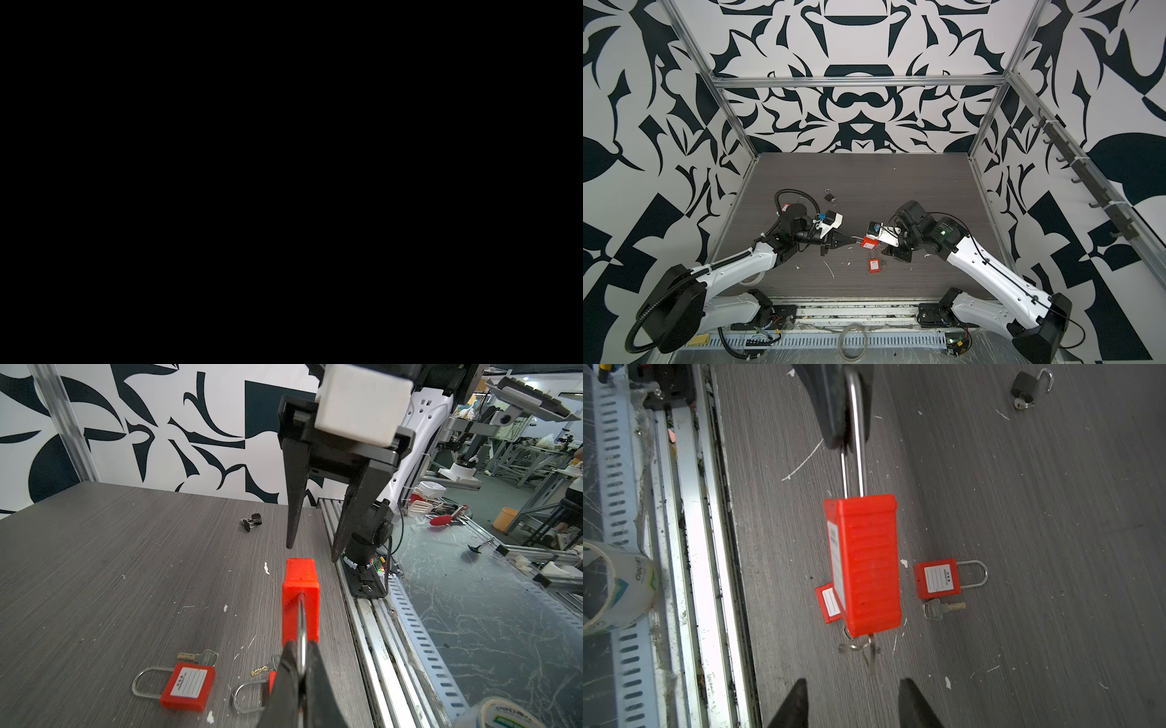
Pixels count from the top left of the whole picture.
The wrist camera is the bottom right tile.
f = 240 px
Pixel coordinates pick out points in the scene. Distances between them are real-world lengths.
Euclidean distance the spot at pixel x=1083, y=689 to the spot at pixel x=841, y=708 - 0.287 metres.
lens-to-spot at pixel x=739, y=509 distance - 0.282 metres.
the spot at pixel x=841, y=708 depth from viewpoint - 0.261 metres.
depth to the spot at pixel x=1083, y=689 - 0.305 metres.
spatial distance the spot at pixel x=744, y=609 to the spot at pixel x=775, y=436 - 0.205 metres.
